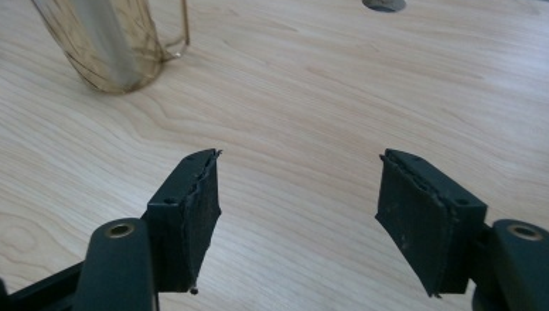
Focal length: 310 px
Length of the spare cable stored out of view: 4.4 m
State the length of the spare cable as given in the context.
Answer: 4.4 m
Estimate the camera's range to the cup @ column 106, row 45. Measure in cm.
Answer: Approx. 22.2cm.
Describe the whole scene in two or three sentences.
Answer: A robot gripper with two dark, blocky fingers is held open above a light wood-grain surface. A see-through, amber-tinted vessel with a handle stands at the upper left, partly cut off by the frame. A small part of a dark round feature is visible at the top edge, right of center.
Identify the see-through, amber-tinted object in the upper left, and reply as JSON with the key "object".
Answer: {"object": "cup with a handle"}
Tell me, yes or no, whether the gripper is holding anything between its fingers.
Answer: No, the space between the fingers is empty.
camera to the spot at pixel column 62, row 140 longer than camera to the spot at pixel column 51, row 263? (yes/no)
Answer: Yes.
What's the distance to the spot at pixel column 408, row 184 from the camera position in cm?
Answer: Approx. 8.5cm.
